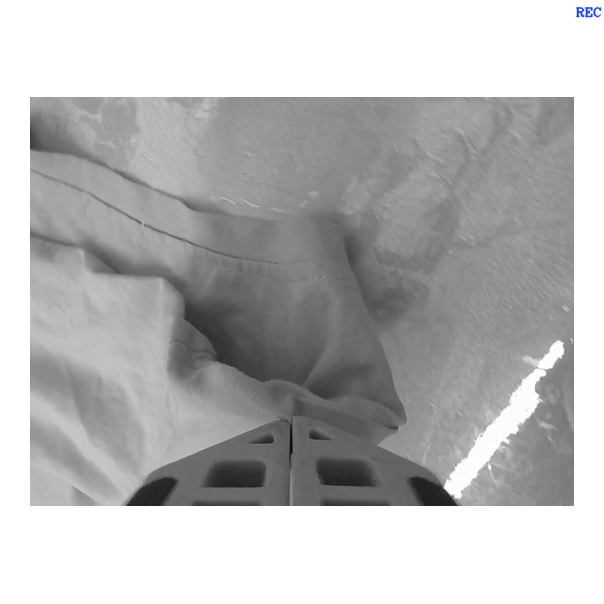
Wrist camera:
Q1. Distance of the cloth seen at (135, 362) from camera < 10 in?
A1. yes

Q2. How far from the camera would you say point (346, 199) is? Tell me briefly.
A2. Around 4.9 in.

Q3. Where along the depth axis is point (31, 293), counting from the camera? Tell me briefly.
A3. Looks like 7.7 in.

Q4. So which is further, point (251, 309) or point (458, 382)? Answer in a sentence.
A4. The farther one is point (251, 309).

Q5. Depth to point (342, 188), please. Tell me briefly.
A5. Estimated at 4.9 in.

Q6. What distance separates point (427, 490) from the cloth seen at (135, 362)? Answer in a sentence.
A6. That's roughly 6.2 in.

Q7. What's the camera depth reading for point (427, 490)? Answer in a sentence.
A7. It's roughly 2.4 in from the lens.

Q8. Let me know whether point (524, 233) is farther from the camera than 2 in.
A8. yes

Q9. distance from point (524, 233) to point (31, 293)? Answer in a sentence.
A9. They're about 9.1 in apart.

